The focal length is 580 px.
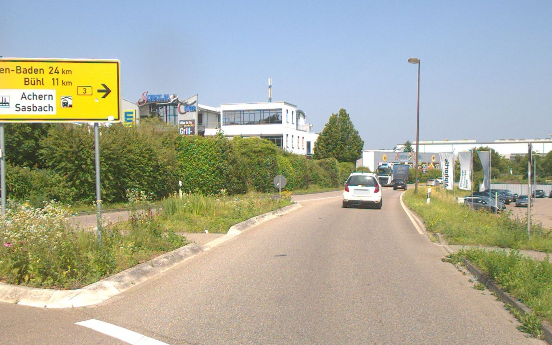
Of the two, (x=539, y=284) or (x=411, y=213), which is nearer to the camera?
(x=539, y=284)

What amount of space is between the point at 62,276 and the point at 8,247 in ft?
8.51

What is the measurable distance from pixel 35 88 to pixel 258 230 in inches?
262

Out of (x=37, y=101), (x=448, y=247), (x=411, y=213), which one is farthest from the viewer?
(x=411, y=213)

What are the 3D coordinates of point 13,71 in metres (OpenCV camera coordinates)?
(-4.74, -1.74, 10.42)

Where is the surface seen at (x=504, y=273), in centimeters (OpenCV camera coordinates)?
(312, 132, 800)

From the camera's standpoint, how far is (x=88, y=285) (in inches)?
292

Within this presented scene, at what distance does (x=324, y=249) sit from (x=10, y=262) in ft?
19.1

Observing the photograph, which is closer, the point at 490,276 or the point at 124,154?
the point at 490,276

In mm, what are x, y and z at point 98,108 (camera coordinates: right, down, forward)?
(-3284, -1123, 10693)

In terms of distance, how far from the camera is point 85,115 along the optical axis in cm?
1066

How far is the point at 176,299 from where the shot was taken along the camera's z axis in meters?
7.16

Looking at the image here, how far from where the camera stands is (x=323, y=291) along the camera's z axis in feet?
25.1

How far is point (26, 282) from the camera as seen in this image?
7.72m

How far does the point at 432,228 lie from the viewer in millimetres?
16639

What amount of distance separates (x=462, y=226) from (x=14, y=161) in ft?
61.0

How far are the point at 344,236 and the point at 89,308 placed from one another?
27.8ft

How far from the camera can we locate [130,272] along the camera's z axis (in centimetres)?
852

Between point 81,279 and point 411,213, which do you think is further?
point 411,213

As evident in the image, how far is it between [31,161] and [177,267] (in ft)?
58.1

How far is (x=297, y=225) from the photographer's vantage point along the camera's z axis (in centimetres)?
1652

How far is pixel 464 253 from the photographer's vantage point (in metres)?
10.7

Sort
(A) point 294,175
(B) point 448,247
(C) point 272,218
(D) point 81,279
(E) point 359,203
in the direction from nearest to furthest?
(D) point 81,279 < (B) point 448,247 < (C) point 272,218 < (E) point 359,203 < (A) point 294,175
